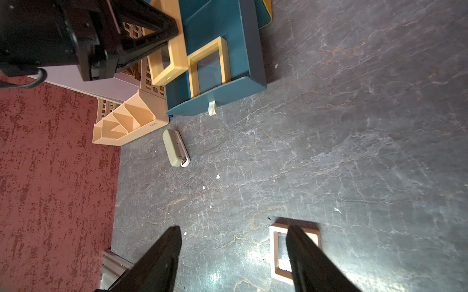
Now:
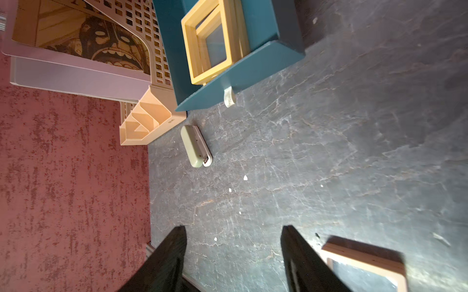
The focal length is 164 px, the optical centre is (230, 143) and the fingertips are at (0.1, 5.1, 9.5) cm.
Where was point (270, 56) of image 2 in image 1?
[245, 85]
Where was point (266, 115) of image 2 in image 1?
[238, 127]
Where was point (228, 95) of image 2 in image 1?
[212, 106]
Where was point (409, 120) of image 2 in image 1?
[324, 137]
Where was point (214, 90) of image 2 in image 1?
[201, 102]
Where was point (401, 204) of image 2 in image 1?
[319, 191]
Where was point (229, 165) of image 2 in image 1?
[204, 166]
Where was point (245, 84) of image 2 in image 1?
[225, 101]
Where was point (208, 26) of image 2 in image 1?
[200, 55]
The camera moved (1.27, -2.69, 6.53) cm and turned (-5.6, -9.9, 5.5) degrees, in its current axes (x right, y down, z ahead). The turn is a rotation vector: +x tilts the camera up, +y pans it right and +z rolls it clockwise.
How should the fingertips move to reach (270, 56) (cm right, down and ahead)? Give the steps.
In image 1: (245, 85)
Lens distortion: small
With the camera's turn undone = (245, 85) rotated by (5.6, 9.9, -5.5) degrees = (269, 62)
Parallax in y = 62 − 56 = 6 px, too small to triangulate
Depth by eye ≈ 15.2 cm
Right of the camera ≈ 3.7 cm
Down from the camera ≈ -7.5 cm
Offset = (right, down, depth) − fingertips = (3.7, -7.5, 15.2) − (0.1, 5.1, 9.5) = (3.6, -12.6, 5.7) cm
Between the fingers? no
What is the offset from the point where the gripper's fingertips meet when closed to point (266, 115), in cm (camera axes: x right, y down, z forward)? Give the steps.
In image 1: (238, 127)
Lens distortion: small
With the camera's turn undone = (238, 127) rotated by (5.6, 9.9, -5.5) degrees = (265, 108)
Parallax in y = 108 − 115 = -7 px, too small to triangulate
Depth by eye ≈ 26.9 cm
Right of the camera ≈ 5.9 cm
Down from the camera ≈ -4.3 cm
Offset = (right, down, depth) − fingertips = (5.9, -4.3, 26.9) − (0.1, 5.1, 9.5) = (5.8, -9.4, 17.4) cm
Between the fingers? no
